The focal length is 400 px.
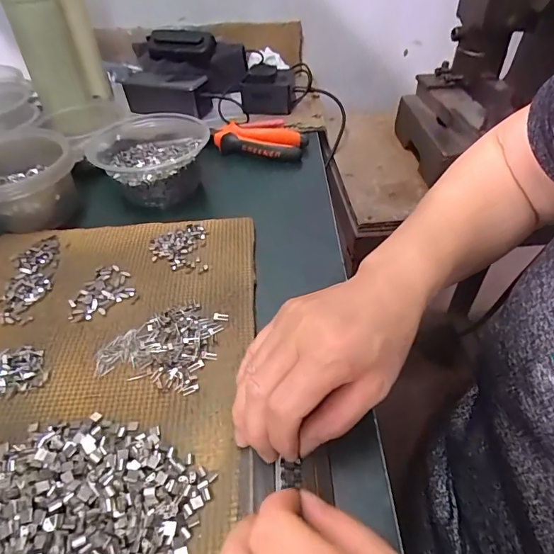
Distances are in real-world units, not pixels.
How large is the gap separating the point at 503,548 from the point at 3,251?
47.4cm

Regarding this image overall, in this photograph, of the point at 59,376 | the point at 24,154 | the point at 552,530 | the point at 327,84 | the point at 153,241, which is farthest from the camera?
the point at 327,84

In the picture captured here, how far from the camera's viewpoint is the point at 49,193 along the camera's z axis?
0.417 meters

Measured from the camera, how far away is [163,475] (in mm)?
244

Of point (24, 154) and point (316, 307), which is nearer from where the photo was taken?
point (316, 307)

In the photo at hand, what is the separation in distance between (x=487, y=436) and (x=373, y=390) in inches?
3.48

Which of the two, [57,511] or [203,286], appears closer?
[57,511]

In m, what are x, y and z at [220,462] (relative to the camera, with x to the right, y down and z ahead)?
(-0.035, 0.117, 0.255)

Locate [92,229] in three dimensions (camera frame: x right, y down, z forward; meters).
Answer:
(-0.195, -0.050, 0.429)

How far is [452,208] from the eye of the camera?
313 millimetres

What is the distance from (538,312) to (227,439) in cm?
19.6

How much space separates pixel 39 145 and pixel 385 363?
0.439m

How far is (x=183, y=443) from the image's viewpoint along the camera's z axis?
0.869 feet

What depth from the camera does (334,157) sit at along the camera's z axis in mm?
563

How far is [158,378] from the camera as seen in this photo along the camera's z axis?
29.6cm

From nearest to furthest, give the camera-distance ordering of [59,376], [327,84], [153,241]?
[59,376] < [153,241] < [327,84]

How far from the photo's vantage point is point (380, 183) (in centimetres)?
51.5

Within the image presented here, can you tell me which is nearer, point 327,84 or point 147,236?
point 147,236

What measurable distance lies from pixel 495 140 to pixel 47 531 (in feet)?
1.365

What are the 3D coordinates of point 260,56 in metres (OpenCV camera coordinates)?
(-0.027, -0.362, 0.664)

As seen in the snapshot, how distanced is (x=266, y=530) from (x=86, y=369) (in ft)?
0.659

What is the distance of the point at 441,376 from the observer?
38.5 centimetres

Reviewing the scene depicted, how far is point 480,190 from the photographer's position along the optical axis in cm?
31.8
